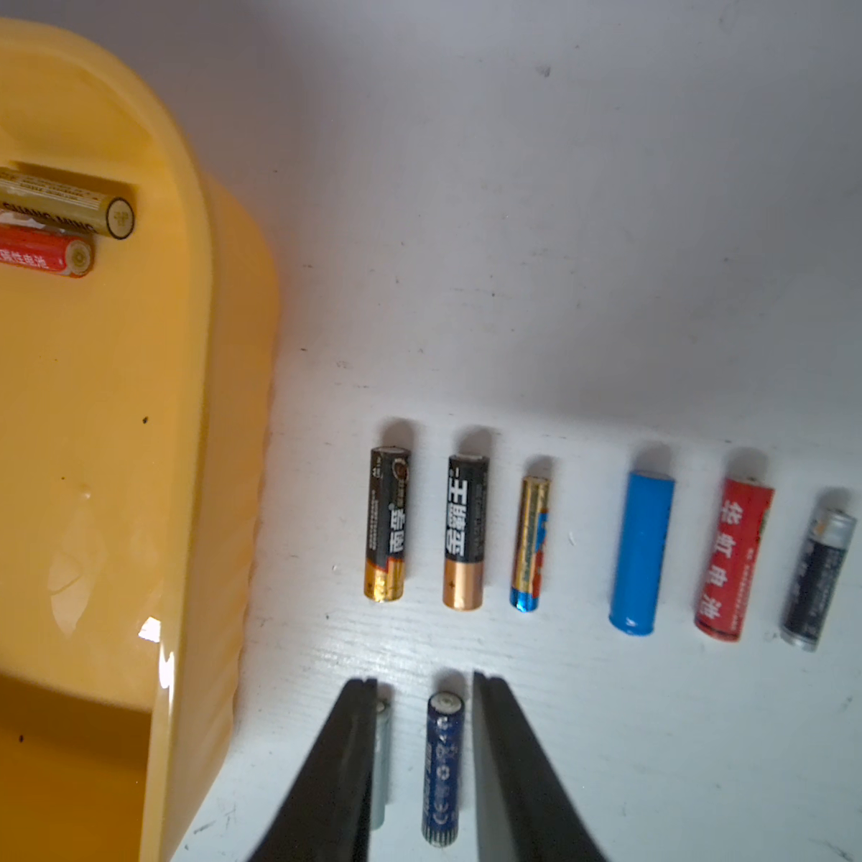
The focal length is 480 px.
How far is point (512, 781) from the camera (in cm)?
6.8
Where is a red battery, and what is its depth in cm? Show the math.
Position in the image: (745, 504)
Opposite edges: (714, 637), (750, 482)
Size in pixels = √((750 − 714)² + (637 − 482)²) = 159 px
Actual size ≈ 4.7 cm
Distance = focal length × actual size ÷ size in pixels = 480 × 4.7 ÷ 159 = 14.2 cm
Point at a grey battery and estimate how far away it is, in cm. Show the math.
Position in the image: (831, 525)
Opposite edges: (795, 645), (837, 510)
Size in pixels = √((837 − 795)² + (645 − 510)²) = 141 px
Actual size ≈ 4.2 cm
Distance = focal length × actual size ÷ size in pixels = 480 × 4.2 ÷ 141 = 14.3 cm
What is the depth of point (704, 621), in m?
0.154
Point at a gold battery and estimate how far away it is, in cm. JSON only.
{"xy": [75, 207], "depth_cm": 16.3}
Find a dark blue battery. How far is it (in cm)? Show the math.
Position in the image: (649, 489)
Opposite edges: (629, 633), (652, 475)
Size in pixels = √((652 − 629)² + (633 − 475)²) = 160 px
Actual size ≈ 4.8 cm
Distance = focal length × actual size ÷ size in pixels = 480 × 4.8 ÷ 160 = 14.4 cm
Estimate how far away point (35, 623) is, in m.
0.195
